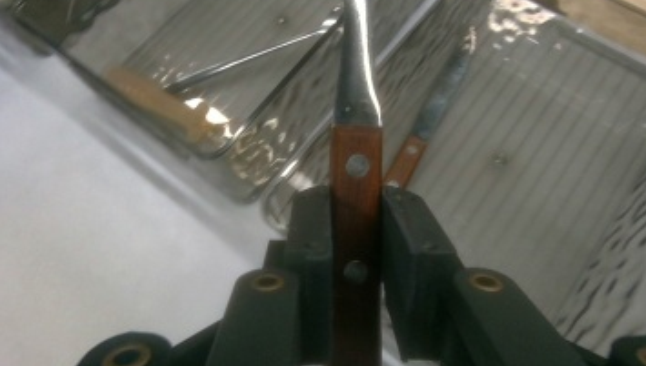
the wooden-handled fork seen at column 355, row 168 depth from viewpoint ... 85 mm
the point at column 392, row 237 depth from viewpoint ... 81 mm
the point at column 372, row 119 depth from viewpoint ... 86 mm
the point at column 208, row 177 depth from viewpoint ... 258 mm
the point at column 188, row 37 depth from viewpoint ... 298 mm
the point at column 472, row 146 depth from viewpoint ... 260 mm
